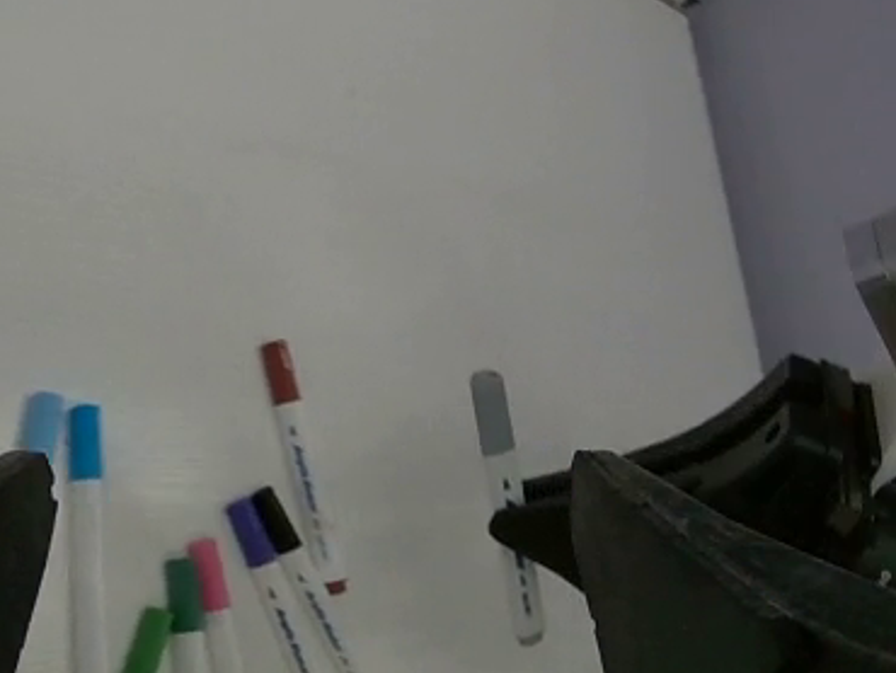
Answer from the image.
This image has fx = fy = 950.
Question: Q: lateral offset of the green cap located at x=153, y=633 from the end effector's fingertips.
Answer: left by 7.0 cm

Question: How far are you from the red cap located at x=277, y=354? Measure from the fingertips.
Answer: 30.3 cm

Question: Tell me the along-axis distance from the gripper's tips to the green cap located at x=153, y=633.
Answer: 7.1 cm

